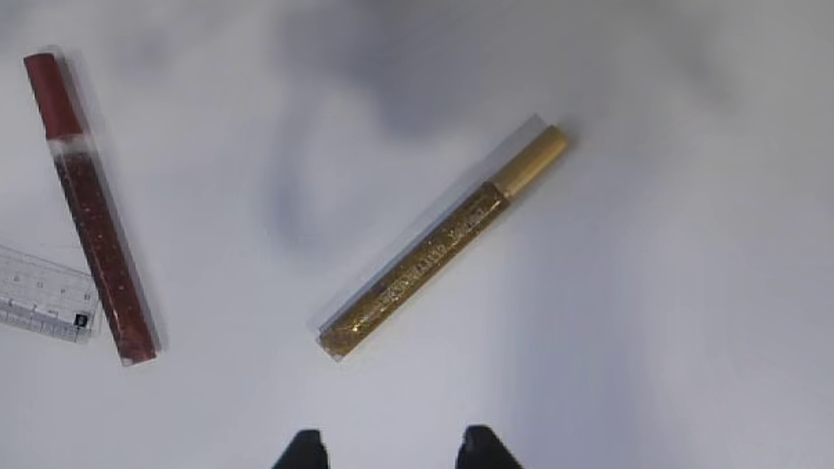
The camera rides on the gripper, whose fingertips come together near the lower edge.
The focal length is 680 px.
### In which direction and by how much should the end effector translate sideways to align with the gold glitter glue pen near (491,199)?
1.8 inches right.

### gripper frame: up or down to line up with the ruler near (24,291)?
In gripper coordinates, the vertical direction toward the ruler near (24,291) is down.

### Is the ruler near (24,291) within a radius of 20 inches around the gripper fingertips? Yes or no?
Yes.

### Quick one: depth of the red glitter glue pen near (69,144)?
Somewhere near 11.1 inches.

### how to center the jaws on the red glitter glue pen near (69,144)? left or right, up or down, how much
5.0 inches left and 0.7 inches up, then it's aligned.

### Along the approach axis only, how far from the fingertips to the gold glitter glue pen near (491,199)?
About 6.4 inches.

